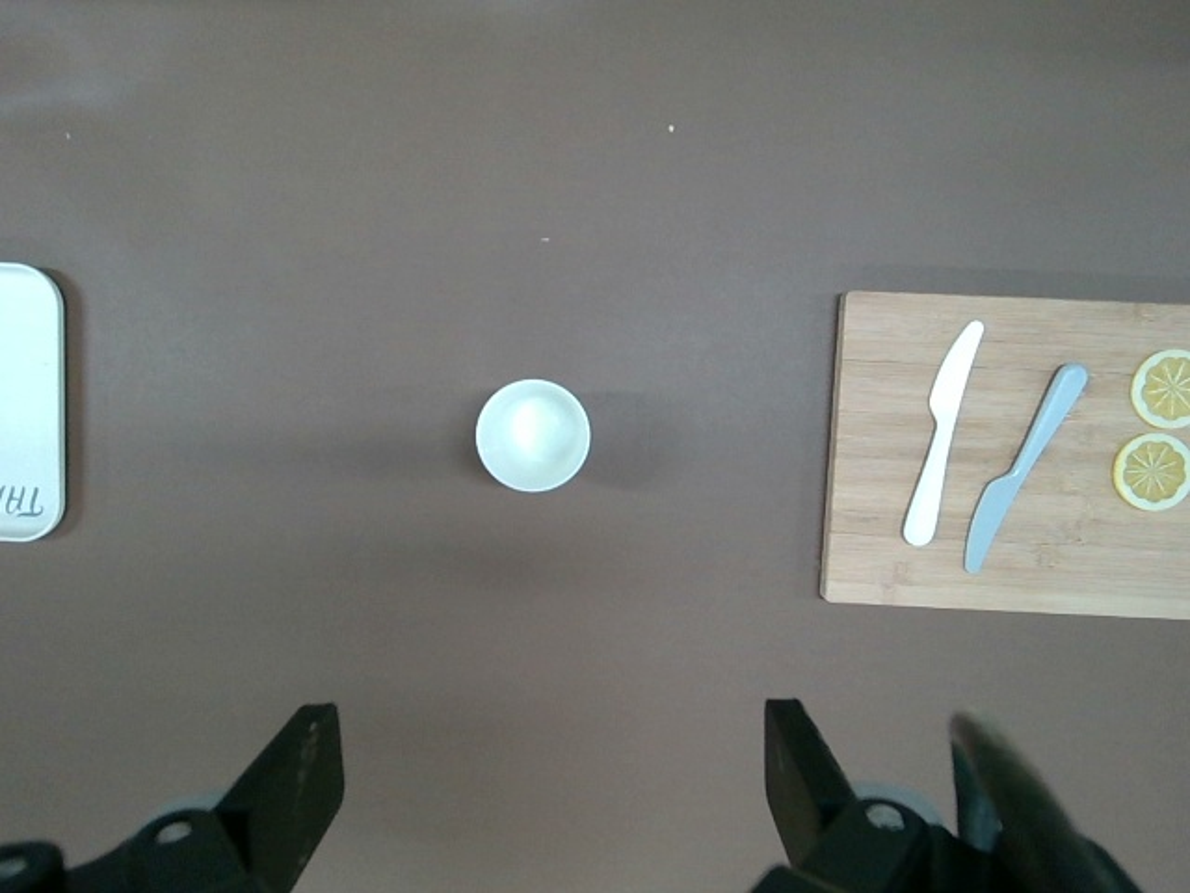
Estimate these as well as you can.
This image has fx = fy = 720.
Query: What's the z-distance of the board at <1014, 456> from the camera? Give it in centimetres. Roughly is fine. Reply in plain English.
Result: The camera is separated from the board at <1014, 456> by 54cm.
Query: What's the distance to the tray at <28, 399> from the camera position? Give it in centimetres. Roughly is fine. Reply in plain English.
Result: Seen from the camera, the tray at <28, 399> lies at a depth of 57cm.
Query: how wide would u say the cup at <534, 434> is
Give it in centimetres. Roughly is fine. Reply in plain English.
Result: A gripper closing on the cup at <534, 434> needs an opening of about 8cm.
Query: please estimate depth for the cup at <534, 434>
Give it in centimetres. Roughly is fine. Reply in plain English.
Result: The camera sees the cup at <534, 434> at a depth of 54cm.
